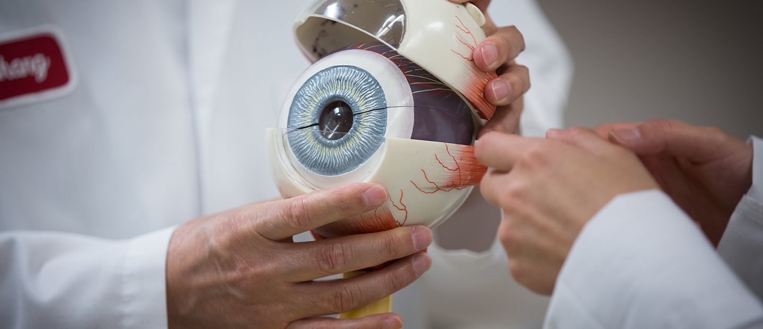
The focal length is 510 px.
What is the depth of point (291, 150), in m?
0.316
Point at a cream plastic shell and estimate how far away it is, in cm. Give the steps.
Pixel: (386, 175)
Opposite edges: (268, 158), (470, 192)
Size in pixels = sqrt((470 - 268)^2 + (192 - 158)^2) = 205 px
Real size ≈ 12.4 cm
Distance = focal length * real size / size in pixels = 510 * 12.4 / 205 = 30.8 cm
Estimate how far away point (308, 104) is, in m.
0.316
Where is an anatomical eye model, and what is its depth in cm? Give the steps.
Pixel: (377, 137)
Opposite edges: (285, 102), (480, 177)
Size in pixels = sqrt((480 - 285)^2 + (177 - 102)^2) = 209 px
Real size ≈ 12.7 cm
Distance = focal length * real size / size in pixels = 510 * 12.7 / 209 = 31.0 cm
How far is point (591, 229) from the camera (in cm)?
23.6
